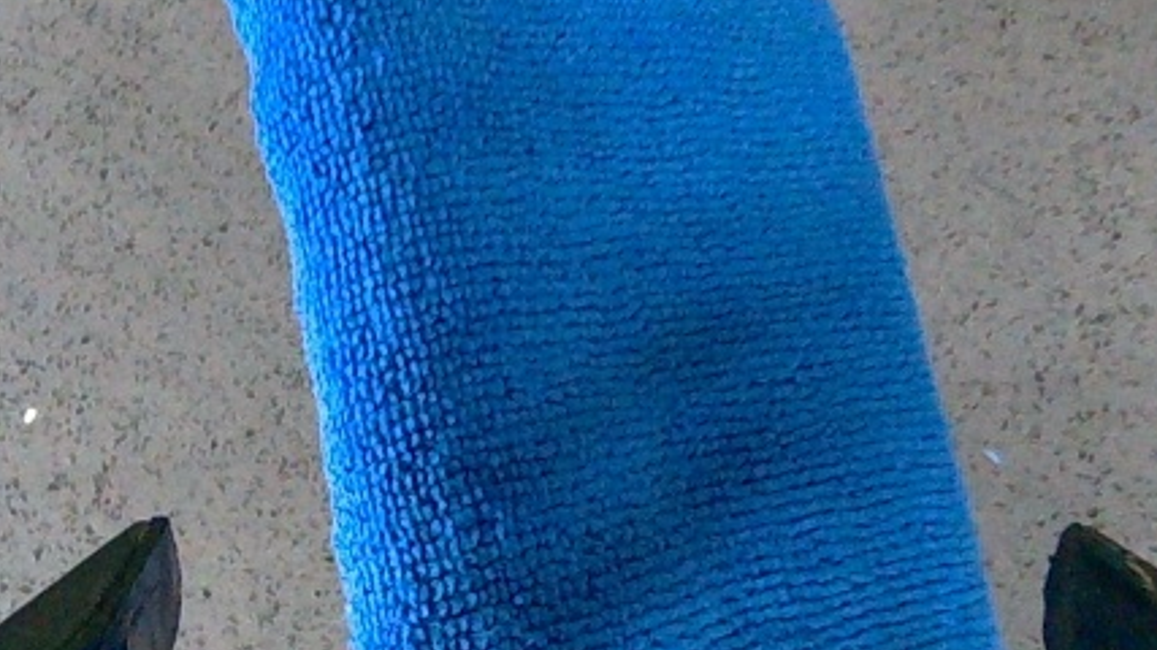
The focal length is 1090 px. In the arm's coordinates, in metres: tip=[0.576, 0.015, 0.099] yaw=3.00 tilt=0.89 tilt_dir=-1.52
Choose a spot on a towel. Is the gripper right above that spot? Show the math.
Towel: at (586, 215)
Going straight down, the gripper lands at: (626, 596)
Gap right in the picture ≈ -0.004 m
Gap up in the picture ≈ 0.050 m
Picture right, in the arm's axes = (cos(yaw), sin(yaw)) = (cos(3.00), sin(3.00)) = (-0.990, 0.141)
Picture up, in the arm's axes = (-sin(yaw), cos(yaw)) = (-0.141, -0.990)
Move = gap right × picture right + gap up × picture up = -0.004 × (-0.990, 0.141) + 0.050 × (-0.141, -0.990) = (-0.003, -0.050) m
New position = tip + move = (0.576, 0.015) + (-0.003, -0.050) = (0.573, -0.035) m
Length of the move = √((-0.003)² + (-0.050)²) = 0.050 m
Lined up (within 0.02 m)? 0.050 ≥ 0.02, so no
